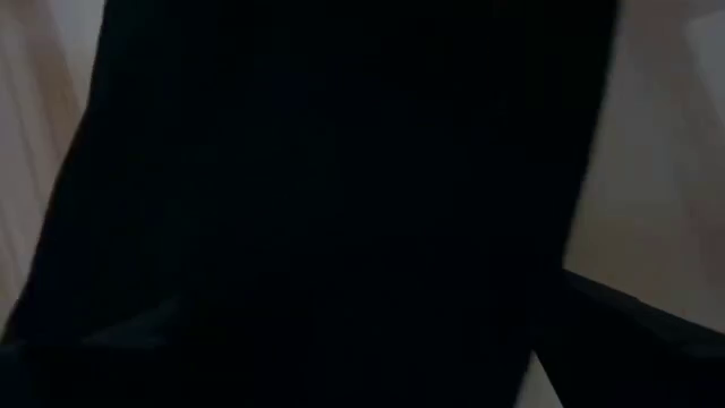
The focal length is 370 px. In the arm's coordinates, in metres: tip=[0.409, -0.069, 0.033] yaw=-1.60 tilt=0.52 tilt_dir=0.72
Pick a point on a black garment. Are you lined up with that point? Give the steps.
Black garment: pixel (303, 239)
Going straight down, the gripper lands at: (418, 261)
Error right in the picture ≈ -0.045 m
Error up in the picture ≈ 0.007 m
Picture right, in the arm's axes = (cos(yaw), sin(yaw)) = (cos(-1.60), sin(-1.60)) = (-0.029, -1.000)
Picture up, in the arm's axes = (-sin(yaw), cos(yaw)) = (1.000, -0.029)
Move = error right · picture right + error up · picture up = -0.045 · (-0.029, -1.000) + 0.007 · (1.000, -0.029) = (0.008, 0.045) m
New position = tip + move = (0.409, -0.069) + (0.008, 0.045) = (0.417, -0.024) m
Distance to move = √(0.008² + 0.045²) = 0.046 m
Lined up (within 0.02 m)? 0.046 ≥ 0.02, so no
